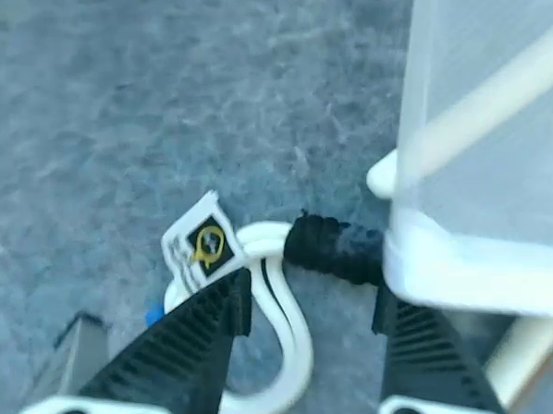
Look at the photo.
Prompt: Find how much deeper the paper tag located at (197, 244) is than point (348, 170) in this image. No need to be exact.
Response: 20 mm.

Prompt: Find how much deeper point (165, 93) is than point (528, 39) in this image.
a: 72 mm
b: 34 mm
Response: b

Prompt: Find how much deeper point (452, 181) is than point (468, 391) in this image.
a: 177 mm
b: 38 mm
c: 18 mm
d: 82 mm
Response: b

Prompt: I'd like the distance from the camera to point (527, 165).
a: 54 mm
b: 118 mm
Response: b

